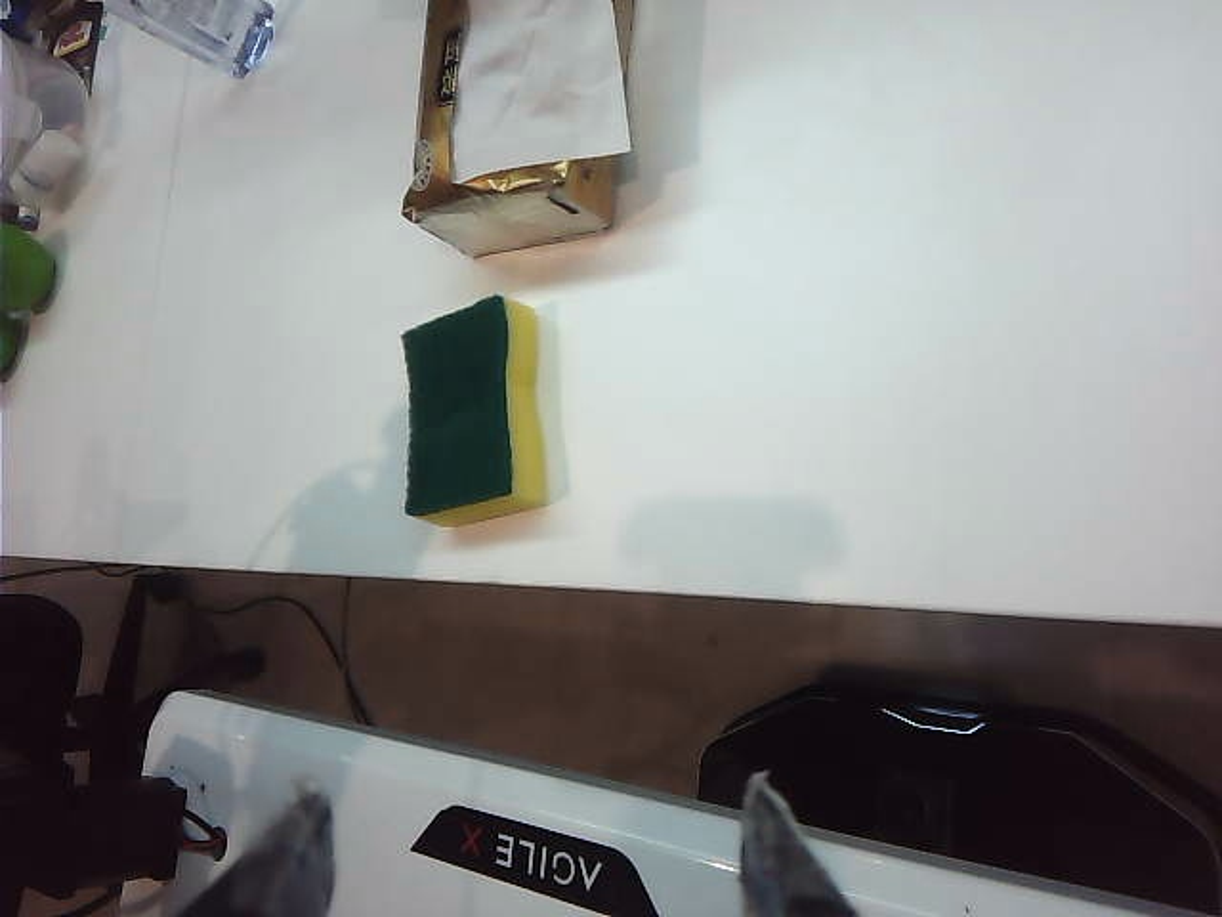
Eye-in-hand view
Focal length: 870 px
> Suppose a radar at the camera lens pinged once. Would the echo off the sponge arrive after the echo off the bottle at 226,33?
No.
> Suppose the bottle at 226,33 is dragged straight away from the sponge. Which way does it move in the camera's view, left or right?
Left.
> If you were aiming the camera, would you swing it left or right to put the bottle at 226,33 dead centre?
Left.
> Dragging both straight at the camera, does the bottle at 226,33 reach it before the sponge?
No.
